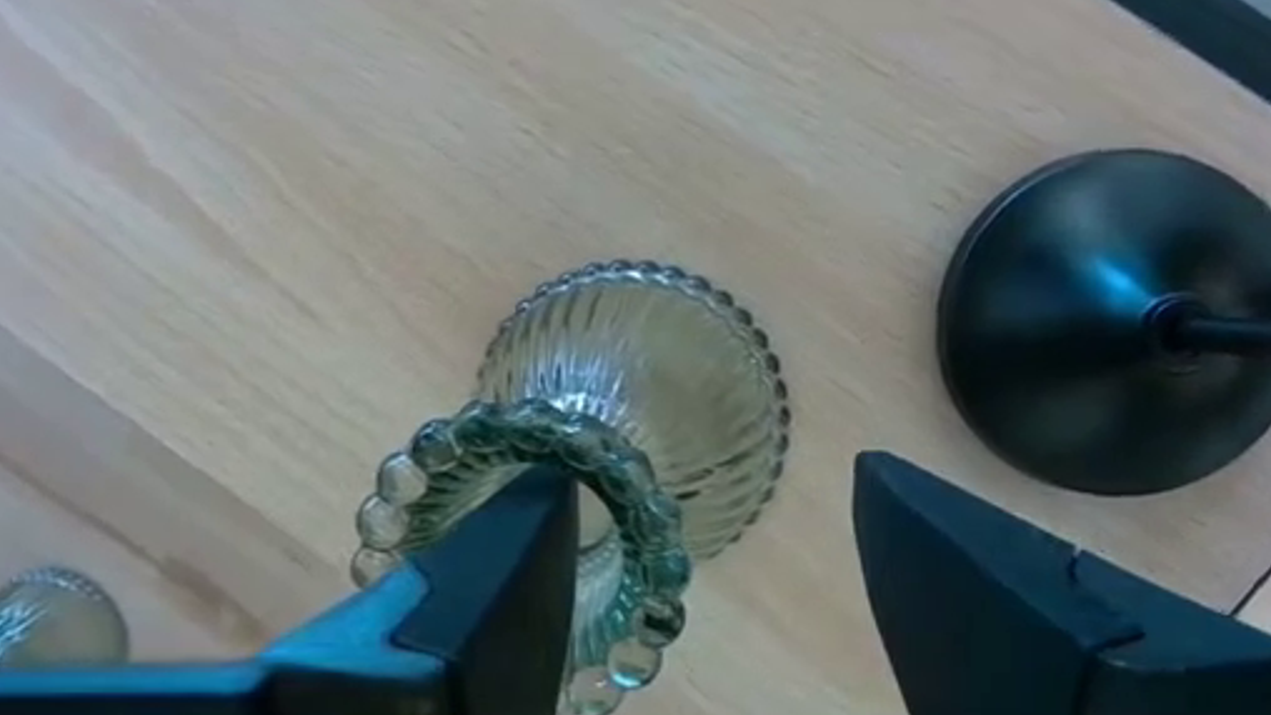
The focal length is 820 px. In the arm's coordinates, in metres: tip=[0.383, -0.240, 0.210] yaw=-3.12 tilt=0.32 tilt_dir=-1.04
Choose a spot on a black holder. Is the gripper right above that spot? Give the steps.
Black holder: pixel (1122, 321)
Spot straight below the gripper: (754, 431)
Offset right in the image ~ 0.066 m
Offset up in the image ~ 0.023 m
Image right, in the arm's axes = (cos(yaw), sin(yaw)) = (cos(-3.12), sin(-3.12)) = (-1.000, -0.022)
Image up, in the arm's axes = (-sin(yaw), cos(yaw)) = (0.022, -1.000)
Move = offset right * image right + offset up * image up = 0.066 * (-1.000, -0.022) + 0.023 * (0.022, -1.000) = (-0.065, -0.024) m
Target = tip + move = (0.383, -0.240) + (-0.065, -0.024) = (0.318, -0.264) m
Length of the move = sqrt((-0.065)**2 + (-0.024)**2) = 0.069 m
Lined up (within 0.02 m)? 0.069 >= 0.02, so no
